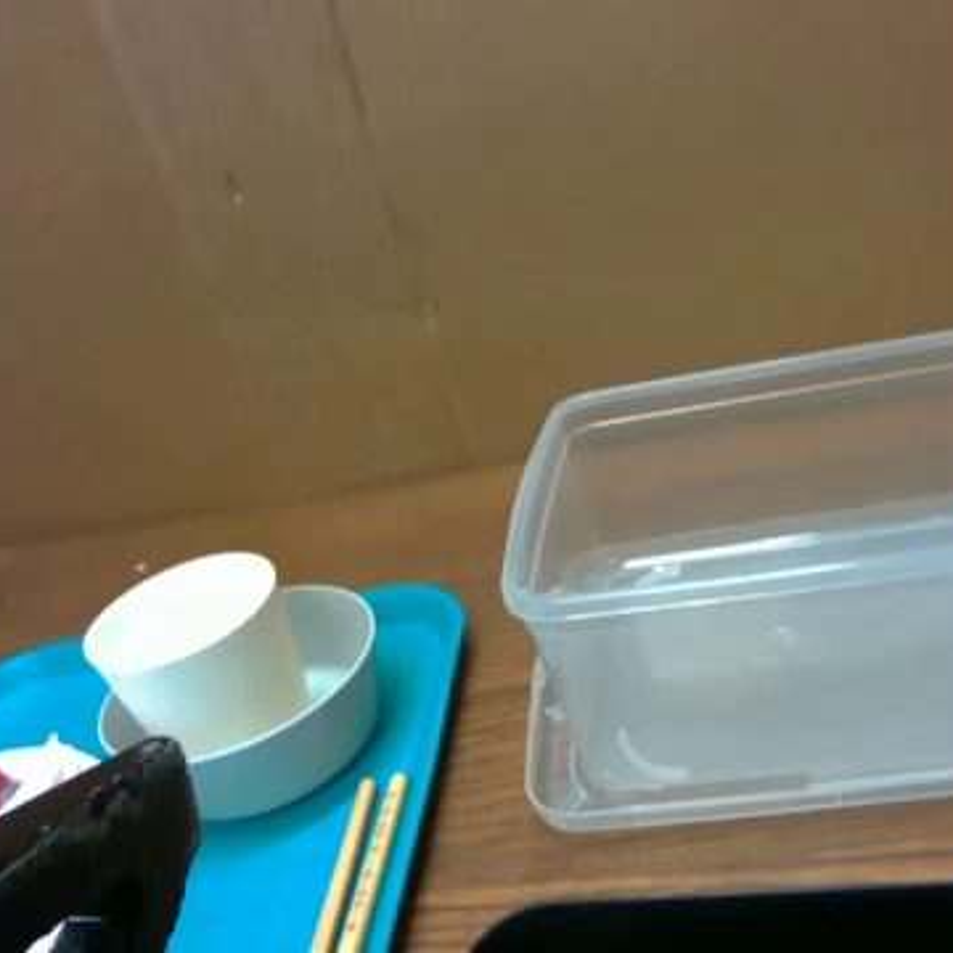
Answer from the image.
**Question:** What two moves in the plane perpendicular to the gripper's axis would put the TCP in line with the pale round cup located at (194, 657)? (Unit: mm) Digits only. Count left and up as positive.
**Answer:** +152, -123

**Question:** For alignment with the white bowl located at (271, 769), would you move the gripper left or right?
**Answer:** left

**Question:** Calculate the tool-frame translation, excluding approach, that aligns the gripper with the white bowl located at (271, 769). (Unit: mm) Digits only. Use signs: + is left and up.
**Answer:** +131, -175

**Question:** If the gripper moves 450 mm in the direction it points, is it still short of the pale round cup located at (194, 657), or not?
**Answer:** nope

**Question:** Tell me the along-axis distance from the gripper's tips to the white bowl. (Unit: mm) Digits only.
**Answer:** 186

